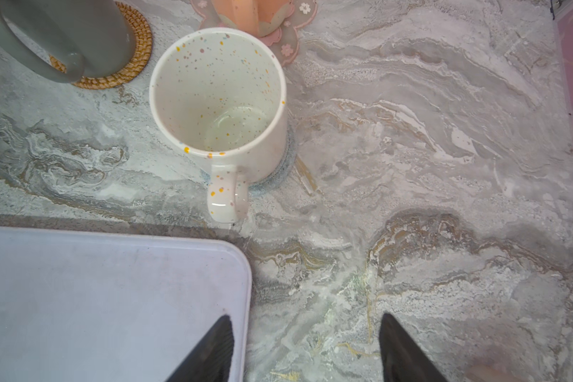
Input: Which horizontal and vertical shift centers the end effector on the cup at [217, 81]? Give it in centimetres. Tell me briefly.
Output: You'd go 7.7 cm to the left and 7.5 cm up.
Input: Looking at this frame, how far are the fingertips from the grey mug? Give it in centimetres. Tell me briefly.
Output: Around 29.7 cm to the grey mug.
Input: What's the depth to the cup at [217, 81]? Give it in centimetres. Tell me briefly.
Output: I'd estimate 21.3 cm.
